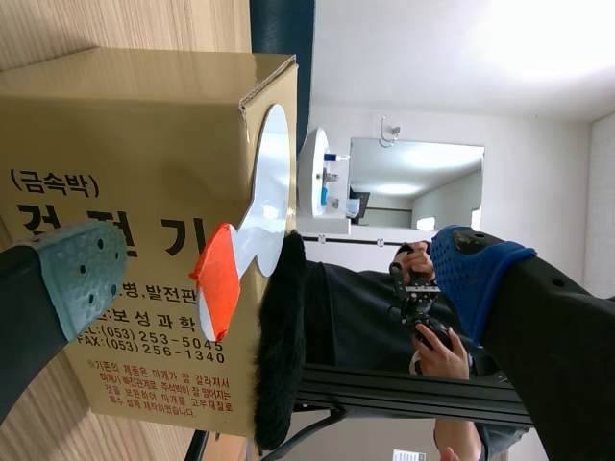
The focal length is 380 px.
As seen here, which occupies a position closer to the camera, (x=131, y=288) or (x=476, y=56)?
(x=131, y=288)

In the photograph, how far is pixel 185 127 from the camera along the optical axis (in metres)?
0.114

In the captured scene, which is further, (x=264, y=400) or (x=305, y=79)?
(x=305, y=79)

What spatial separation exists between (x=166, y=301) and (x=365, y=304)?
39.15 inches

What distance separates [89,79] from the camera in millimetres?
133

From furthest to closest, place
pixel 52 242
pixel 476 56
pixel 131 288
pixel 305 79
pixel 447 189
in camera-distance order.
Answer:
pixel 447 189 > pixel 476 56 > pixel 305 79 > pixel 131 288 > pixel 52 242

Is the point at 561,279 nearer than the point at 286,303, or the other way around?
the point at 561,279

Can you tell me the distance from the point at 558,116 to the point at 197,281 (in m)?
2.936

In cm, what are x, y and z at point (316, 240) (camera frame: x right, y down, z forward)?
(1.8, 6.2, 187.8)

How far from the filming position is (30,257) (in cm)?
8.6

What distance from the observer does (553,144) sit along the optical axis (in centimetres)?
246.4

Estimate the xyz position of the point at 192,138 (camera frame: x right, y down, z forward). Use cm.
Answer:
(-3.7, -2.8, 11.6)

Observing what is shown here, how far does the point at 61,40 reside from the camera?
0.552ft

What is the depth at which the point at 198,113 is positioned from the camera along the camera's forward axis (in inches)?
4.39

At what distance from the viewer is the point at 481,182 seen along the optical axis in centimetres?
250.7

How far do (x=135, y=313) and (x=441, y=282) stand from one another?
0.415 ft

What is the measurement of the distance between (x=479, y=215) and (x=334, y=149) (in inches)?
41.94

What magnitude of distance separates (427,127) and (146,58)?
259.4 cm

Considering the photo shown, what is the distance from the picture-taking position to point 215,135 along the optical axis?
0.114 m

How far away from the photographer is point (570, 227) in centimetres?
243.1

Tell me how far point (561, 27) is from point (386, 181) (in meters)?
1.481

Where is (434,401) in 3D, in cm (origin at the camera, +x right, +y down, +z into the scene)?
(25.9, 37.0, 79.4)

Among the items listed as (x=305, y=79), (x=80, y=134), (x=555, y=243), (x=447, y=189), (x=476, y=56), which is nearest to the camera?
(x=80, y=134)
